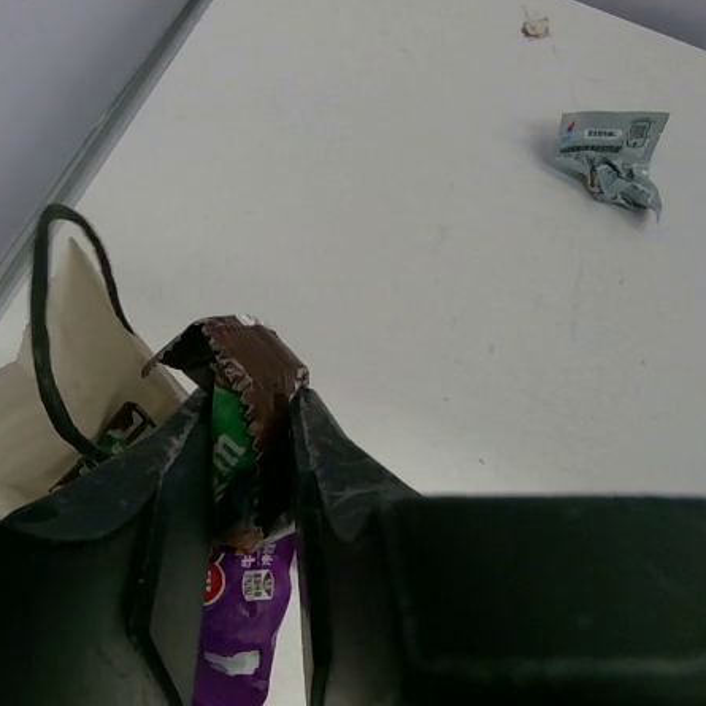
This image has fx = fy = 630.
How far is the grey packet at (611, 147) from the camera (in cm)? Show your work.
Physical size ~ 7.0 cm
Endpoints: (607, 202), (614, 112)
Apparent size = sqrt((614 - 607)**2 + (202 - 112)**2) = 90 px
Depth = focal length * physical size / apparent size = 630 * 7.0 / 90 = 49.0 cm
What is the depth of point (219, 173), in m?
0.481
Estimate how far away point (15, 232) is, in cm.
48.2
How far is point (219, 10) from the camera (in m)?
0.535
